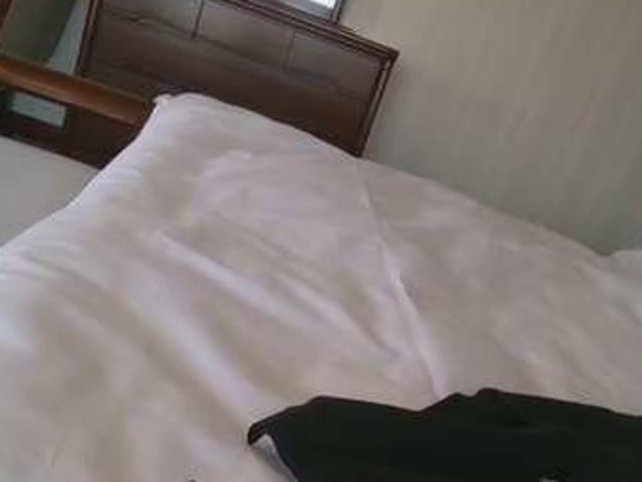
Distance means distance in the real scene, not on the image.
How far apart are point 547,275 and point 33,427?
2.673ft

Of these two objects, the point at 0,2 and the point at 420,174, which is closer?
the point at 0,2

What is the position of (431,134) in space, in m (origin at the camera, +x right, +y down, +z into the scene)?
(0.506, -0.478, 3.500)

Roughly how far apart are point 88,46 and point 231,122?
1.799m

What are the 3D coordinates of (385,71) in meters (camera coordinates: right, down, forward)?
(0.251, -0.643, 2.973)

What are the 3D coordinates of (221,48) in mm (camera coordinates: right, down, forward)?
(-368, -711, 2912)

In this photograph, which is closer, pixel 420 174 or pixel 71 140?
pixel 71 140

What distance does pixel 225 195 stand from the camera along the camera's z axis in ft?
2.737

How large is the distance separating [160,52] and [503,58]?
150.8cm

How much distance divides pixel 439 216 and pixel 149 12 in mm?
2078

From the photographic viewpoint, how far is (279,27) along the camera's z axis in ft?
9.539

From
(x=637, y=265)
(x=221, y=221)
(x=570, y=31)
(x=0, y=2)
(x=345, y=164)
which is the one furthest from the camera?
(x=570, y=31)

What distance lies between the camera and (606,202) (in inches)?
142.50

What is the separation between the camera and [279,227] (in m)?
0.753

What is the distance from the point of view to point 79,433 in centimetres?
30.0

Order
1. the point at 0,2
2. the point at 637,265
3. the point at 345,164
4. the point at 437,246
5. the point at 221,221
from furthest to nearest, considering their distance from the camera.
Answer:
the point at 0,2 → the point at 637,265 → the point at 345,164 → the point at 437,246 → the point at 221,221

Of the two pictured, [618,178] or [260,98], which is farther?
[618,178]

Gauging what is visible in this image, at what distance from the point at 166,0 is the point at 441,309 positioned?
8.195 ft

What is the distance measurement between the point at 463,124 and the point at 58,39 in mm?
1772

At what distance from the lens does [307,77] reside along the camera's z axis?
2954mm

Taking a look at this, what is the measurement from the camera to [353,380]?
45.3cm

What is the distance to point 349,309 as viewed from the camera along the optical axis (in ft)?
1.850

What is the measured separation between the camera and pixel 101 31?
2872 millimetres
